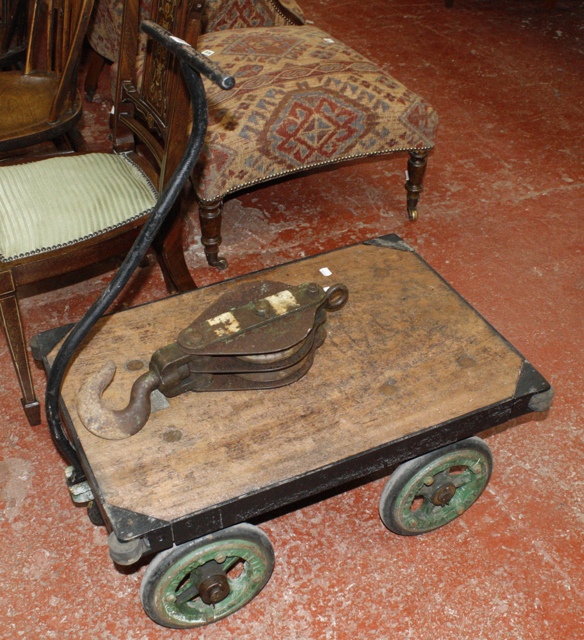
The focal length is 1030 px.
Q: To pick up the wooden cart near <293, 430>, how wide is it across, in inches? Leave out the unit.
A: 20.1
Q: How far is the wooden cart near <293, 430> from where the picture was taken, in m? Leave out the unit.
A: 1.746
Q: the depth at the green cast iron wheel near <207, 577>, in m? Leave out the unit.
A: 1.748
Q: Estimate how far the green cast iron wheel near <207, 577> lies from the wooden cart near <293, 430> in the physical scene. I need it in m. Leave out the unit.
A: 0.289
